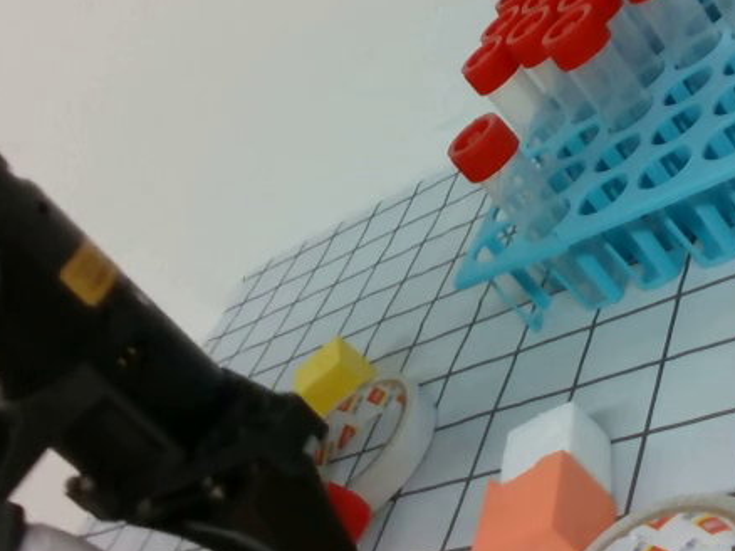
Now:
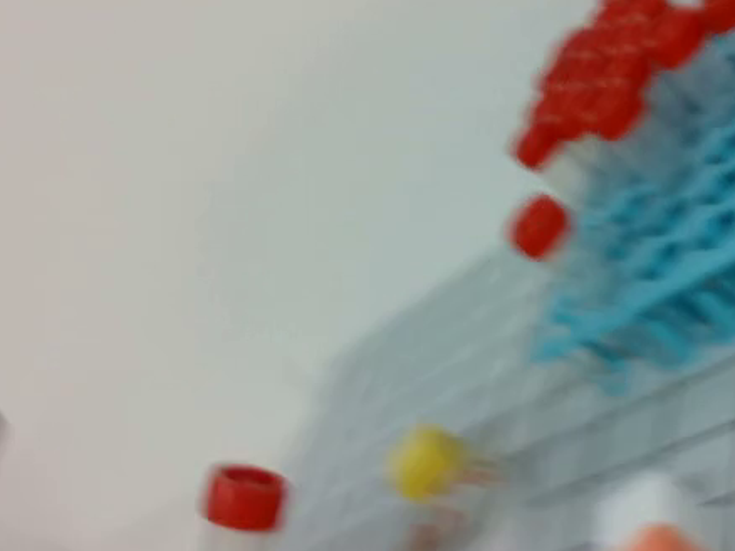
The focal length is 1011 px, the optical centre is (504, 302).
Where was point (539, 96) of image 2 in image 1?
[501, 19]
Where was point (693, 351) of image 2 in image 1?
[622, 292]
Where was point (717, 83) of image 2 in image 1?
[683, 22]
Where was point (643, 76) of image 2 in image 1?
[610, 6]
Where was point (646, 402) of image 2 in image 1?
[569, 338]
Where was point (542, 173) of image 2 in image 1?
[493, 98]
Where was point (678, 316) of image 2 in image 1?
[612, 254]
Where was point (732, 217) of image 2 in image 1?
[680, 158]
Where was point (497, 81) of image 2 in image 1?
[459, 1]
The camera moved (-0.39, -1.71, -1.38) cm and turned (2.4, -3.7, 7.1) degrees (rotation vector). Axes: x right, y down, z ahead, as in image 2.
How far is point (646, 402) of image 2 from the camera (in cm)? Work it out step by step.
In image 1: (569, 338)
Lens distortion: small
With the camera's turn undone = (569, 338) rotated by (-2.4, 3.7, -7.1) degrees = (642, 368)
Parallax in y = 368 - 402 = -34 px
Pixels from centre = 368 - 302 = 66 px
Depth = (focal length * move down - pixels from centre * move ahead) / parallax = (1011 * (-1.71) - 66 * (-1.38)) / (-34) = (-1728.81 - (-91.08)) / (-34) = -1637.73 / (-34) = 48.2 cm
